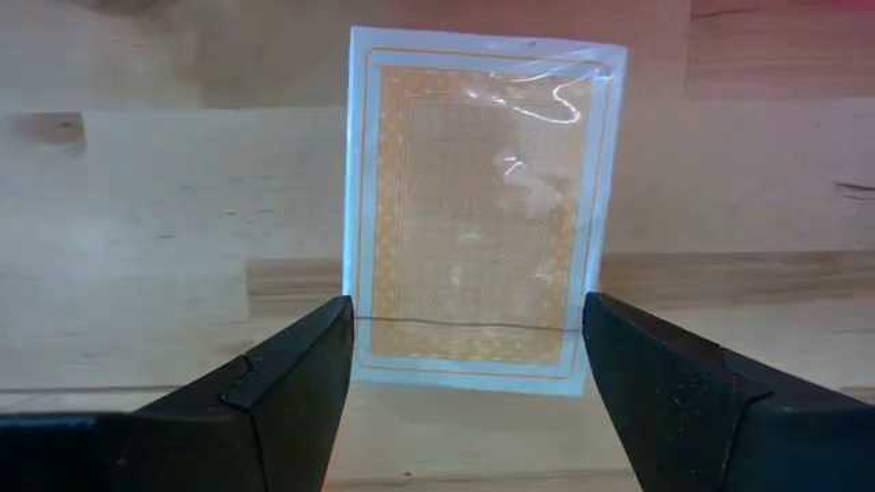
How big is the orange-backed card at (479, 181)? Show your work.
Physical size: about 8.9 cm
Edge pixels: (467, 387), (489, 37)
Size in pixels = sqrt((489 - 467)^2 + (387 - 37)^2) = 351 px
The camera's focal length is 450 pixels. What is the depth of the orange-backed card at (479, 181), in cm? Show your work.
Depth = focal length * physical size / size in pixels = 450 * 8.9 / 351 = 11.4 cm
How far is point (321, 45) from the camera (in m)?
0.124
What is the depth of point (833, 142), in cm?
12.7
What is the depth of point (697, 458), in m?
0.068
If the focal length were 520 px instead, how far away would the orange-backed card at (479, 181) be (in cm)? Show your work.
Depth = focal length * physical size / size in pixels = 520 * 8.9 / 351 = 13.2 cm
